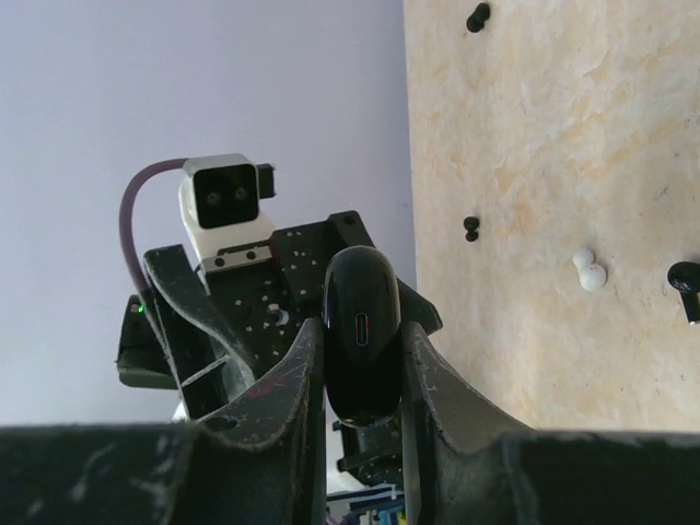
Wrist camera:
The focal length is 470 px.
the spot at pixel column 369, row 25 depth: 74.7 centimetres.
range the spot at pixel column 583, row 377 to the spot at pixel column 256, row 174: 26.6 centimetres.
depth to the spot at pixel column 20, row 177: 72.6 centimetres.
the spot at pixel column 428, row 216 to the spot at pixel column 148, row 373 depth separation: 32.3 centimetres.
camera range to the spot at pixel column 375, row 279: 13.4 centimetres.
viewer distance to the spot at pixel column 583, row 377: 32.3 centimetres.
the spot at pixel column 256, row 174 depth estimate: 31.3 centimetres.
